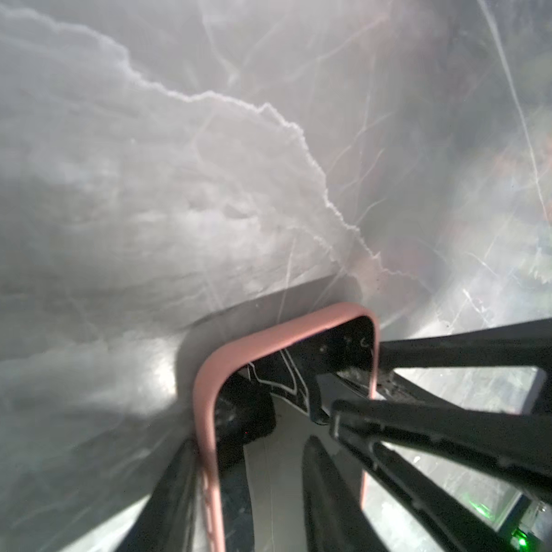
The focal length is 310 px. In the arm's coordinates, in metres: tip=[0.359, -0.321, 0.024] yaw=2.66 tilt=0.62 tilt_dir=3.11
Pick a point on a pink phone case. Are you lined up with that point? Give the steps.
Pink phone case: at (211, 382)
Spot straight below the gripper: (245, 451)
Gap right in the picture ≈ -0.011 m
Gap up in the picture ≈ 0.025 m
Picture right, in the arm's axes = (cos(yaw), sin(yaw)) = (cos(2.66), sin(2.66)) = (-0.886, 0.463)
Picture up, in the arm's axes = (-sin(yaw), cos(yaw)) = (-0.463, -0.886)
Move = gap right × picture right + gap up × picture up = -0.011 × (-0.886, 0.463) + 0.025 × (-0.463, -0.886) = (-0.002, -0.027) m
Target = tip + move = (0.359, -0.321) + (-0.002, -0.027) = (0.357, -0.348) m
Length of the move = √((-0.002)² + (-0.027)²) = 0.027 m
Lined up (within 0.02 m)? 0.027 ≥ 0.02, so no
